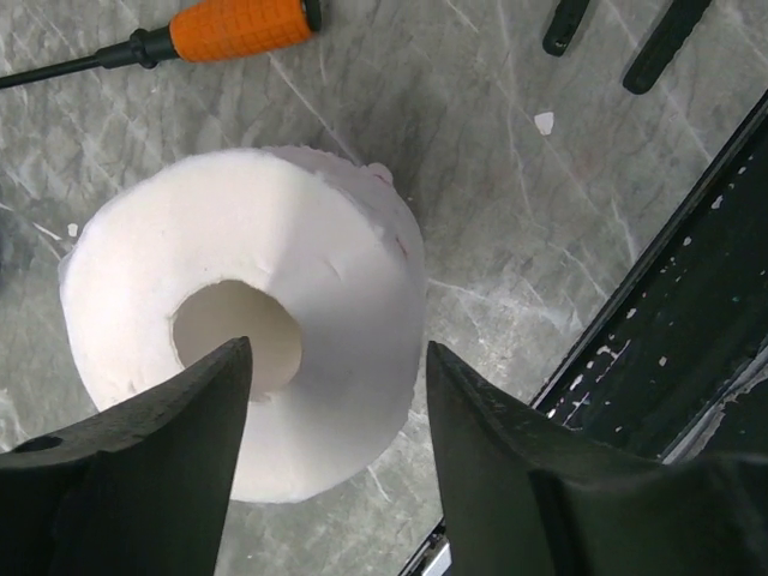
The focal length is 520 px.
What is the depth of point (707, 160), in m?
0.228
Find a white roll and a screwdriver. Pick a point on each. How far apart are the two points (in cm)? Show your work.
White roll: at (259, 245), depth: about 14.4 cm
Screwdriver: at (223, 29), depth: about 21.6 cm
Offset in the image plane: about 10.2 cm
Depth offset = 21.6 - 14.4 = 7.2 cm
Distance = sqrt(offset in the image plane^2 + depth offset^2) = sqrt(10.2^2 + 7.2^2) = 12.5 cm
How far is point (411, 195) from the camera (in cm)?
24.8
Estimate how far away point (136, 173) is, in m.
0.263
